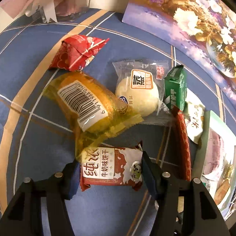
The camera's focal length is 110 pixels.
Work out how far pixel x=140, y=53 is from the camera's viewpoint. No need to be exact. The depth of pixel x=140, y=53 is 19 centimeters.
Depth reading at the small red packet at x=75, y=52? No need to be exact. The camera sees the small red packet at x=75, y=52 at a depth of 11 centimeters.
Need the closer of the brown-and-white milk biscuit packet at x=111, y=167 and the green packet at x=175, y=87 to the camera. Comparing the brown-and-white milk biscuit packet at x=111, y=167 and the green packet at x=175, y=87, the smaller distance from the camera belongs to the brown-and-white milk biscuit packet.
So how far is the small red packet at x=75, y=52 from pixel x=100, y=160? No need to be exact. A string stretched from the small red packet at x=75, y=52 to pixel x=100, y=160 would measure 13 centimeters.
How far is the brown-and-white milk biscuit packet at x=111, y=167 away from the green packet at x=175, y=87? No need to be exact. The actual distance between the brown-and-white milk biscuit packet at x=111, y=167 and the green packet at x=175, y=87 is close to 12 centimeters.
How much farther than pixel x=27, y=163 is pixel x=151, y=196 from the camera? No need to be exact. Pixel x=151, y=196 is farther from the camera than pixel x=27, y=163 by 3 centimeters.
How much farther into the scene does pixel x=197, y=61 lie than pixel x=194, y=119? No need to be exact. The depth of pixel x=197, y=61 exceeds that of pixel x=194, y=119 by 8 centimeters.
